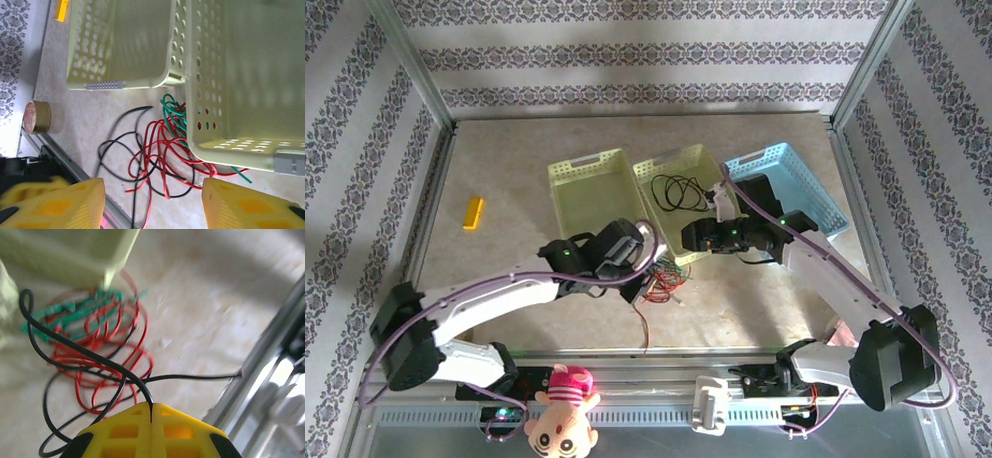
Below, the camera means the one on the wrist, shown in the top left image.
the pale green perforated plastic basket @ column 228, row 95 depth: 22.0cm
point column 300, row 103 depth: 17.8cm
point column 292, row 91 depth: 18.2cm
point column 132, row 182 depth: 31.7cm
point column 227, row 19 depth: 22.2cm
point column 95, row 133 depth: 38.9cm
